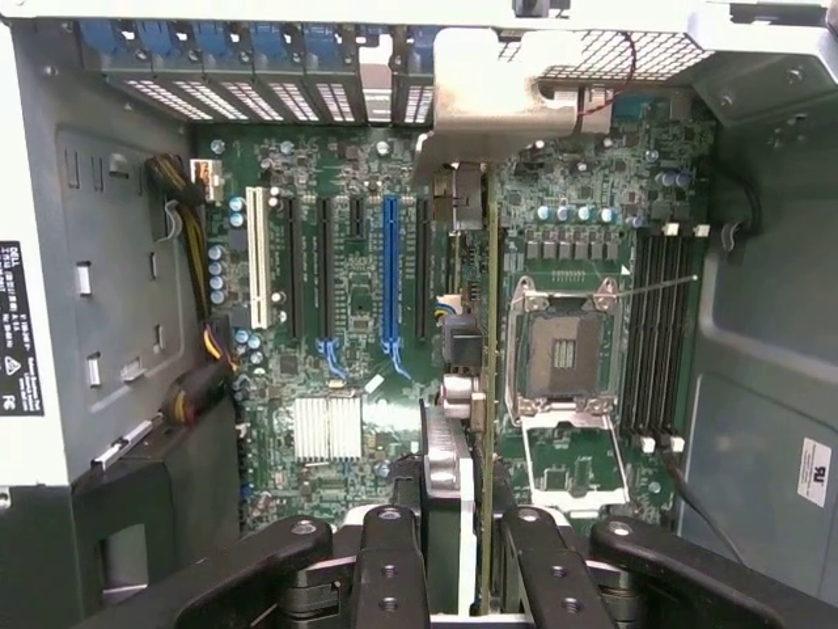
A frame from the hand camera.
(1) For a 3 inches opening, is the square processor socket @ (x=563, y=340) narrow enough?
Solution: yep
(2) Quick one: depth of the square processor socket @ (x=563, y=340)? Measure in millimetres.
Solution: approximately 342 millimetres
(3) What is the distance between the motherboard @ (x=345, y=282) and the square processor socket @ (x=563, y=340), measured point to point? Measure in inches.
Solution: approximately 5.8 inches
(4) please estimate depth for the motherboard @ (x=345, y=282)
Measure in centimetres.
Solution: approximately 32.9 centimetres
